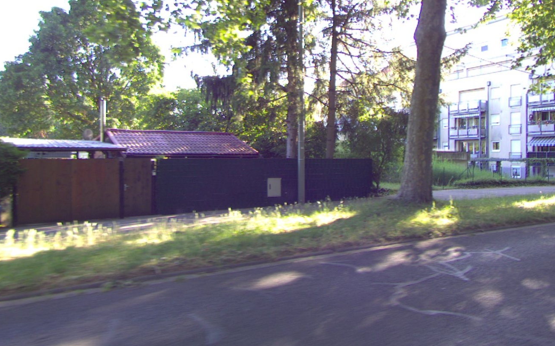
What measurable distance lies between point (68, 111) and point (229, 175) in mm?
23088

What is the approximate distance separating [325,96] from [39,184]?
13857 mm

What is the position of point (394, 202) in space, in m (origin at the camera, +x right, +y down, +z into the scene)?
(2.91, 0.68, 10.73)

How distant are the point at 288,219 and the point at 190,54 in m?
12.4

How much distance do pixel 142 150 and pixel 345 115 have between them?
11002 mm

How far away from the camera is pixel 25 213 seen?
1179 centimetres

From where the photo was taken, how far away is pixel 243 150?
18.5 meters

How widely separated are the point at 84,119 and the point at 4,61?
6.84 metres

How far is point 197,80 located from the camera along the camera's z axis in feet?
57.6

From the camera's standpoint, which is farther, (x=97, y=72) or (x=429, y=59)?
(x=97, y=72)

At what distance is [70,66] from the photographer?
95.3 ft

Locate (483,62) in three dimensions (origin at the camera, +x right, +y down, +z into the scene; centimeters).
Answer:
(2330, -1212, 4834)

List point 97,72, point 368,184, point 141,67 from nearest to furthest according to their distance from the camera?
point 368,184
point 97,72
point 141,67

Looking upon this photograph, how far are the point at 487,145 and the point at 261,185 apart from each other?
127 feet

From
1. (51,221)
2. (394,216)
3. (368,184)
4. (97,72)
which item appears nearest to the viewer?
(394,216)

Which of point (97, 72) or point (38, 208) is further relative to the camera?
point (97, 72)

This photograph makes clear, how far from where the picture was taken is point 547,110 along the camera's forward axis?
45.6m

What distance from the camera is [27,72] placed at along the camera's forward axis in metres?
27.9

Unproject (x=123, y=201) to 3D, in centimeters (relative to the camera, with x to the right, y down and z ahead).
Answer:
(-491, 88, 1327)

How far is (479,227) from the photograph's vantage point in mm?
8362

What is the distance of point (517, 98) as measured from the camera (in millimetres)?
43537

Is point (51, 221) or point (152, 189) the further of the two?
point (152, 189)

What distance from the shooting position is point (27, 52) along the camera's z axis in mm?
28002
